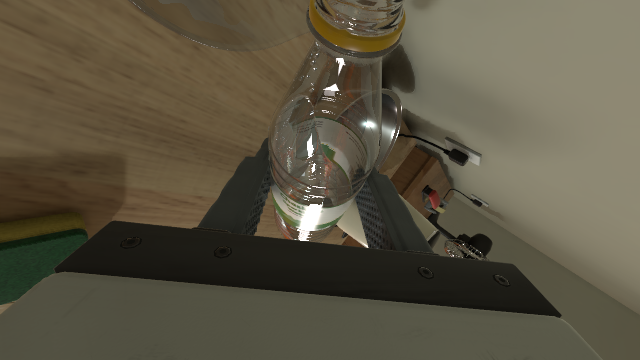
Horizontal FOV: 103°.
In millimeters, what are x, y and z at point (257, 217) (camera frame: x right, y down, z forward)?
(-32, 19, 131)

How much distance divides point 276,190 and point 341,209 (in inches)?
1.63

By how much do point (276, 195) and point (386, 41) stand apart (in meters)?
0.111

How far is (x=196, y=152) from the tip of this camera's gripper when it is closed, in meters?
0.161

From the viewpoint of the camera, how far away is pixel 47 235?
211mm

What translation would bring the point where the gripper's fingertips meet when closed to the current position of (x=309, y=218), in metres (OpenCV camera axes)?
(-0.003, 0.043, -0.047)

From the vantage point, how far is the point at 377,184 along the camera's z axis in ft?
0.488

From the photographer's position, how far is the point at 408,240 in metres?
0.105

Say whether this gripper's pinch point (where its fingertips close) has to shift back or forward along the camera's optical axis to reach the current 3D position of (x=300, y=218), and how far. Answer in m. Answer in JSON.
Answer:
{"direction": "back", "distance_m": 0.044}

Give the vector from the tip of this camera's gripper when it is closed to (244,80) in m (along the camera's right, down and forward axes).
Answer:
(-0.079, -0.091, 0.073)

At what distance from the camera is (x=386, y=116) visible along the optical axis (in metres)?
0.400

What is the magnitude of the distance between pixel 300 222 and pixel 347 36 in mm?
123

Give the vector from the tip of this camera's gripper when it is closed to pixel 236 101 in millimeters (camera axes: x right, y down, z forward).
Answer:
(-91, -70, 81)

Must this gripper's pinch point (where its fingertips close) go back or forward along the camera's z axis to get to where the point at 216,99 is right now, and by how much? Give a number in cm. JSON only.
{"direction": "forward", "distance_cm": 6.4}

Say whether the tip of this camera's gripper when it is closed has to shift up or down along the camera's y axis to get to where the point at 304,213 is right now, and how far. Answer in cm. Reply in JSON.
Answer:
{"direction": "down", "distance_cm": 3.9}

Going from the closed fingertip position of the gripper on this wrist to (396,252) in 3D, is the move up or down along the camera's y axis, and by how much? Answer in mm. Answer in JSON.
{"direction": "down", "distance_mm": 42}

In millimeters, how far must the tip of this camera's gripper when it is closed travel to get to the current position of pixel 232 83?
140

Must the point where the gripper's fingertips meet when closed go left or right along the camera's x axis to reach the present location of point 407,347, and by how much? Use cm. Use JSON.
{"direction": "right", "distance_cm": 2.2}

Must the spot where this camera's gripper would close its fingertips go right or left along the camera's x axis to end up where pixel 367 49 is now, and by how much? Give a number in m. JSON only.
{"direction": "right", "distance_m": 0.017}

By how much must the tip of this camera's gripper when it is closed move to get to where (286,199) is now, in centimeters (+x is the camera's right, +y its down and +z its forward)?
(-1.6, 3.0, -5.9)
